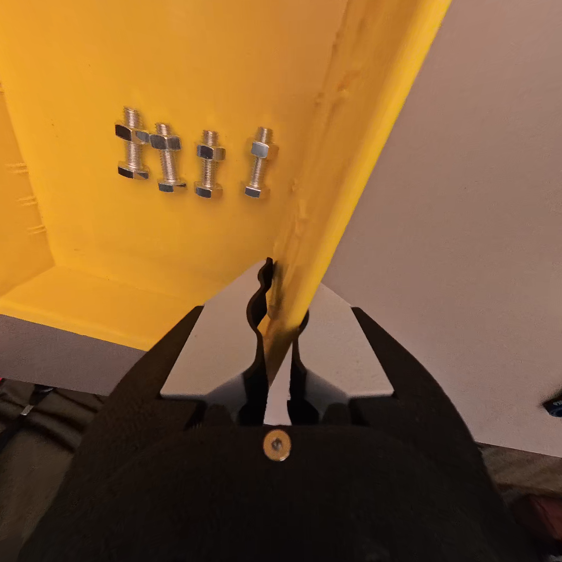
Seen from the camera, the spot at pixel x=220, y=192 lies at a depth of 16.4cm.
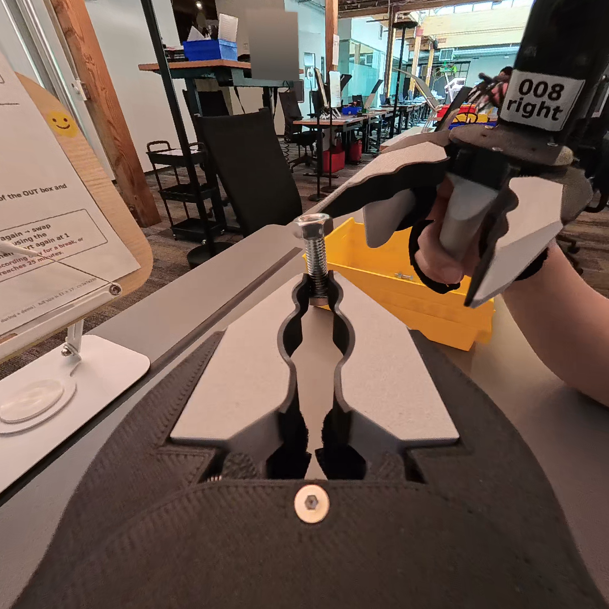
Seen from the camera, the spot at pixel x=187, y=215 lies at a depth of 289.4cm.
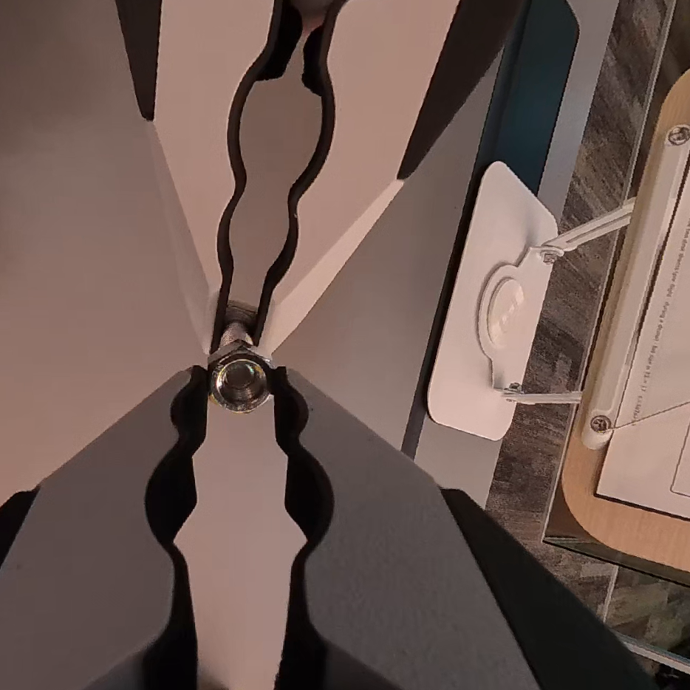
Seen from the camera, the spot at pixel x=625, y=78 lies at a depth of 282.2cm.
